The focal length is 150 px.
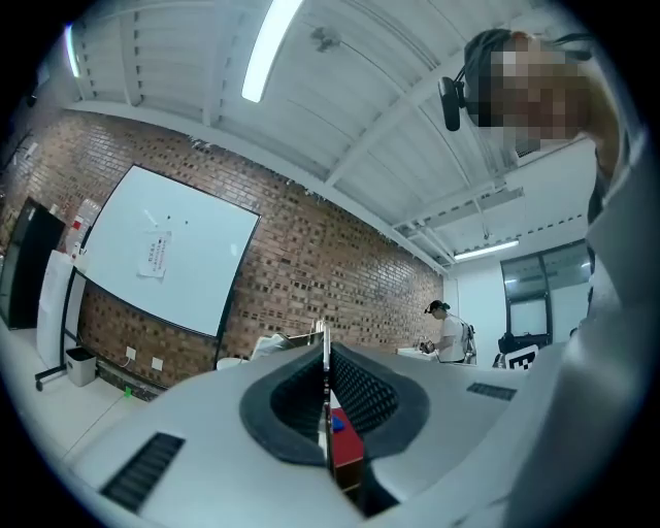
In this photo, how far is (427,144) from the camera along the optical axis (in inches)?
56.19

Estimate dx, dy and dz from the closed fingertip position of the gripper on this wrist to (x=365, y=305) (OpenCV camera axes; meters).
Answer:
(0.447, 0.538, 1.894)

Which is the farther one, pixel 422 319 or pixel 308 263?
pixel 422 319

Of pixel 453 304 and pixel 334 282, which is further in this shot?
pixel 453 304

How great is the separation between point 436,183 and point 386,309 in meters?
2.04

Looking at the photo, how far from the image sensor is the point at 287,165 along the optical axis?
5.932 ft

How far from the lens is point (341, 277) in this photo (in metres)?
1.88

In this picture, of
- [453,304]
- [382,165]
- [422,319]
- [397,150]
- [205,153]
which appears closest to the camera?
[205,153]

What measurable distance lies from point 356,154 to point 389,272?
1787mm

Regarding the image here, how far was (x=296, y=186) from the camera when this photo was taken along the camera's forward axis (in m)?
1.82

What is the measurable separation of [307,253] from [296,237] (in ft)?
0.69

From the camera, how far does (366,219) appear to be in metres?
2.40

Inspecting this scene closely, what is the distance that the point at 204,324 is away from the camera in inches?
31.57

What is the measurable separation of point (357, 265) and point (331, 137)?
66.56 inches

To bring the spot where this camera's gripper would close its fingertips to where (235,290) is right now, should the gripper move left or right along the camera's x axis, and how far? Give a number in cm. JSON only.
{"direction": "left", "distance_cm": 84.8}

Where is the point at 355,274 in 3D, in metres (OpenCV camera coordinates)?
(0.313, 0.175, 2.014)

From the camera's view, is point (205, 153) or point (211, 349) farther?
point (205, 153)

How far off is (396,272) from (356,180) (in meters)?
1.64

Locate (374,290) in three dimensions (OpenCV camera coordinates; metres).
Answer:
(0.621, 0.413, 2.159)

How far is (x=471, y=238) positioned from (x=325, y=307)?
355.6 cm

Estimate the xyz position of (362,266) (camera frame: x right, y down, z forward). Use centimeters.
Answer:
(42.9, 7.1, 212.0)

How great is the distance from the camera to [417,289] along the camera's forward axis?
284.1 cm

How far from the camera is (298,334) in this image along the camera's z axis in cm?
145.4

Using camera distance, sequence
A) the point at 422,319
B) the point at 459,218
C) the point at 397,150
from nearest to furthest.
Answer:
the point at 397,150
the point at 459,218
the point at 422,319

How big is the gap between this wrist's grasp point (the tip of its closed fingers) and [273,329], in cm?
146.3

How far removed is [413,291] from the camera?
9.002 ft

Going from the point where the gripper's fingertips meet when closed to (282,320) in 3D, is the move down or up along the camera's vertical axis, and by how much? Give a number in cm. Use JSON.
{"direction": "down", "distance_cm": 50.9}
